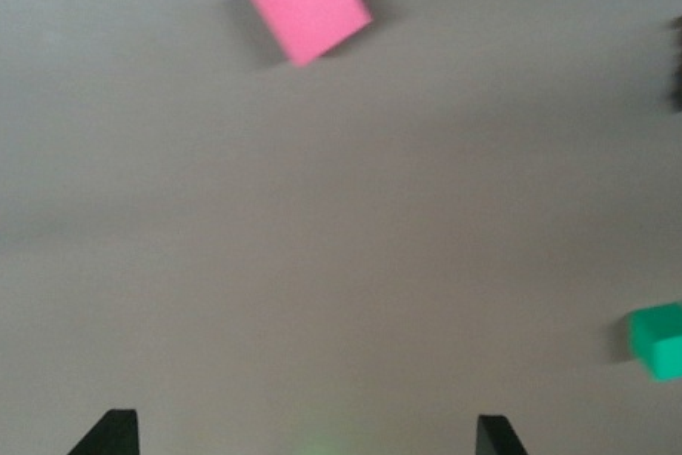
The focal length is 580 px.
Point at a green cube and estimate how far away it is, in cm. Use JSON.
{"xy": [670, 340], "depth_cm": 53.1}
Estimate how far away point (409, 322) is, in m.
0.572
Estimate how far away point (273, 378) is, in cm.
59.9
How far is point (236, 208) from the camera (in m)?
0.515
